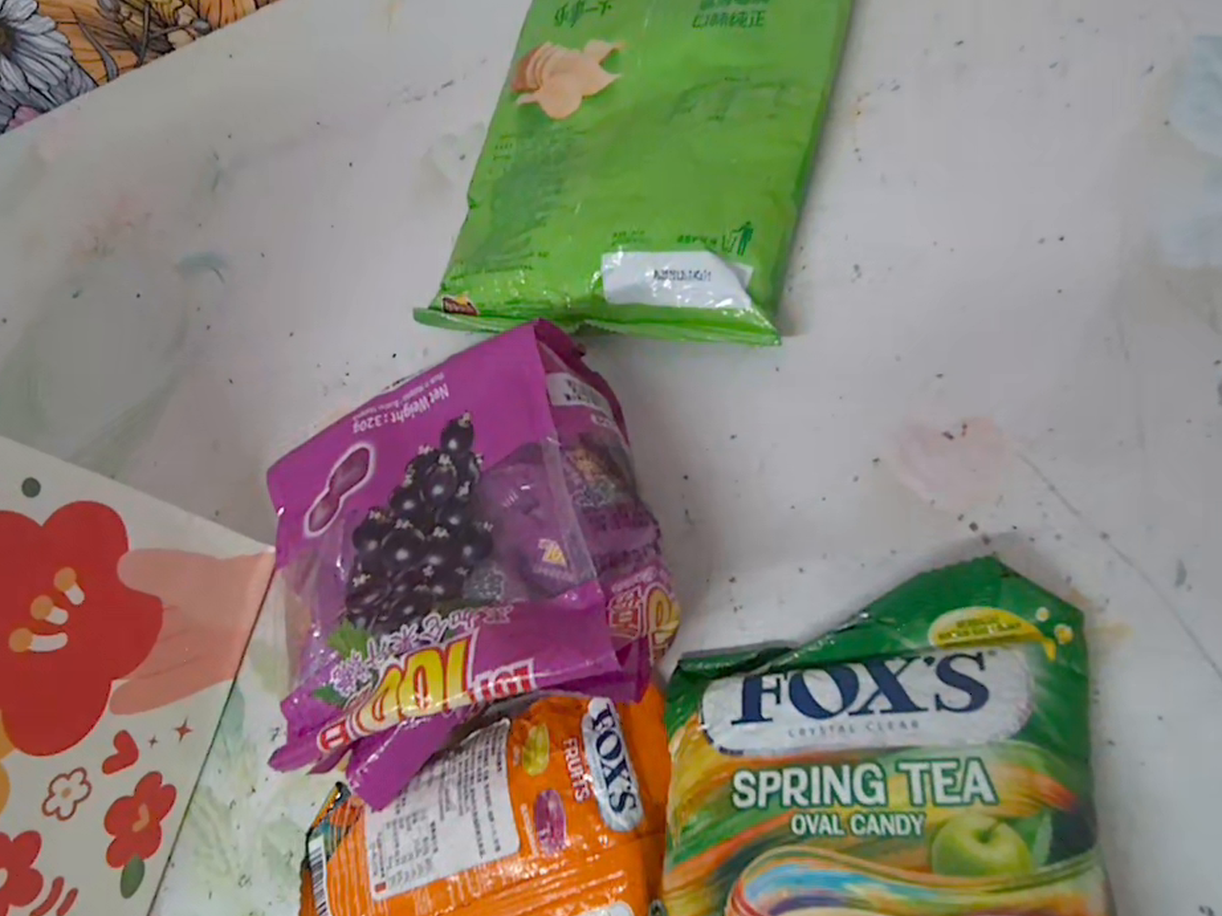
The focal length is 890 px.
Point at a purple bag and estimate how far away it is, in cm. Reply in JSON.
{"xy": [471, 538], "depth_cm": 30.5}
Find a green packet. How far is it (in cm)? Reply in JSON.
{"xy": [673, 64], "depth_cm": 40.2}
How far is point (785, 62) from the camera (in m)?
0.373
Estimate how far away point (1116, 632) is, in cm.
26.4
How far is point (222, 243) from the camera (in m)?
0.545
